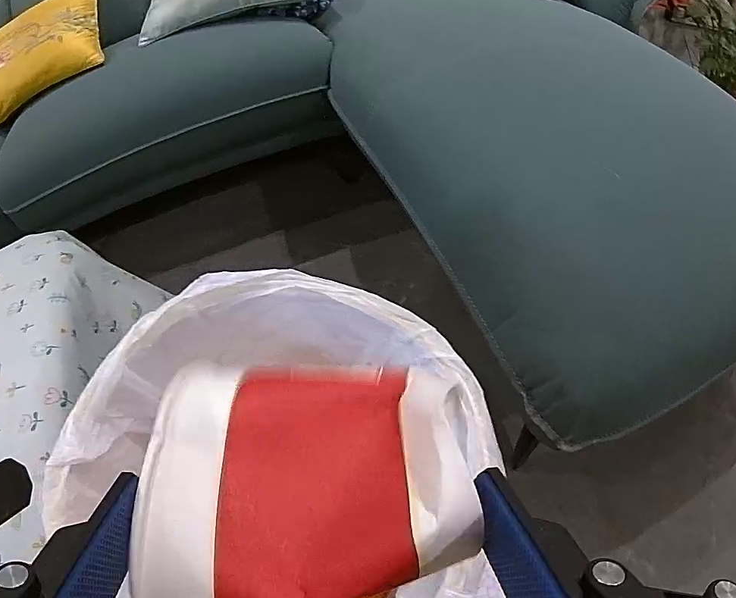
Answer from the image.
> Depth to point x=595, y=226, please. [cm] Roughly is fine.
43 cm
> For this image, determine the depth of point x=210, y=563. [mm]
91 mm
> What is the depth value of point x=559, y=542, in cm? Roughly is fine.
8 cm
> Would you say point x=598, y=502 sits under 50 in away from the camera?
yep
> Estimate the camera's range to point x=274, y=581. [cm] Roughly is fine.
9 cm
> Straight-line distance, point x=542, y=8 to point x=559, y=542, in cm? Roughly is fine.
108 cm
